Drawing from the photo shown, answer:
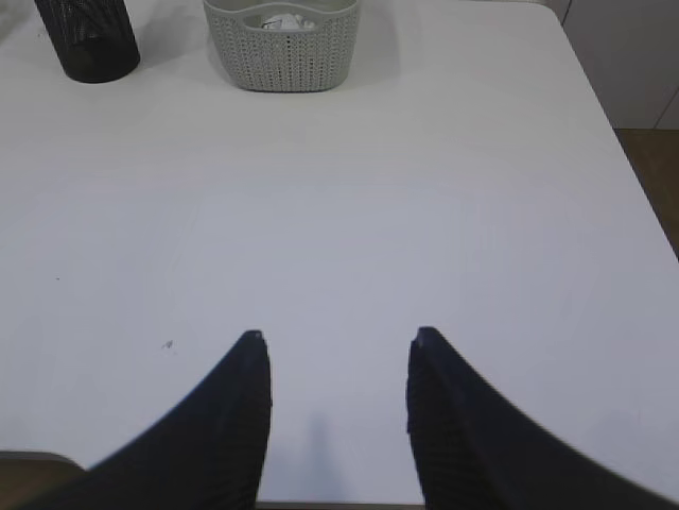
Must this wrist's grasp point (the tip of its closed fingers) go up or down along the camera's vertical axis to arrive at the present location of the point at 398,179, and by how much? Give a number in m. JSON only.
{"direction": "up", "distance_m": 0.076}

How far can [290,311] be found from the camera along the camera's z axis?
1.250 ft

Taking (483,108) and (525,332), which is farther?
(483,108)

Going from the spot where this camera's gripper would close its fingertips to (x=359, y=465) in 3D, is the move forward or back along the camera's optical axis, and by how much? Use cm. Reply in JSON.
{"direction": "forward", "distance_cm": 19.5}

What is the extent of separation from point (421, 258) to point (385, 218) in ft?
0.162

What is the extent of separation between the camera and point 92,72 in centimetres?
54.0

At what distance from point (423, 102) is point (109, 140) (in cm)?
31.1

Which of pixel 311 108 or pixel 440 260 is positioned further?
pixel 311 108

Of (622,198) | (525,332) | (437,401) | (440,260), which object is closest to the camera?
(437,401)

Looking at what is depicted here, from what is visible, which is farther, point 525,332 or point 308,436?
point 525,332

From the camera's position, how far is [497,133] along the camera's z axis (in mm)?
513

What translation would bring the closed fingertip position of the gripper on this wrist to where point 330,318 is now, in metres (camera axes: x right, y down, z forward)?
(-0.007, 0.035, 0.257)

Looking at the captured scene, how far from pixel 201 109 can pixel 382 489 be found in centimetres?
38.6

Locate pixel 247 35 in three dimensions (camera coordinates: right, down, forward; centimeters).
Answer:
(-8.6, -18.3, 48.1)

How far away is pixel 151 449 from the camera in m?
0.073

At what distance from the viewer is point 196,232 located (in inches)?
16.76

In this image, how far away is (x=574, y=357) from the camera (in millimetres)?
364

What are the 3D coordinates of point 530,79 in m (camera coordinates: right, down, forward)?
(0.206, -0.169, 0.569)

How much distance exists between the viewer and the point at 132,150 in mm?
484

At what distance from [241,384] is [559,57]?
0.615m

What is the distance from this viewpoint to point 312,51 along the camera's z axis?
501mm

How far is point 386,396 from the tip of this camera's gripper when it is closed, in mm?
238

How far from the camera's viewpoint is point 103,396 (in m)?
0.339

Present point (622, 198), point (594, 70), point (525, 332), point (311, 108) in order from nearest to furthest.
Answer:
point (525, 332)
point (622, 198)
point (311, 108)
point (594, 70)

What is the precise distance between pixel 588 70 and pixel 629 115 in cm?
25.4

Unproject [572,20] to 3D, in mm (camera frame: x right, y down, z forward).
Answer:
(607, -562, 1380)

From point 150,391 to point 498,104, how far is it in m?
0.422
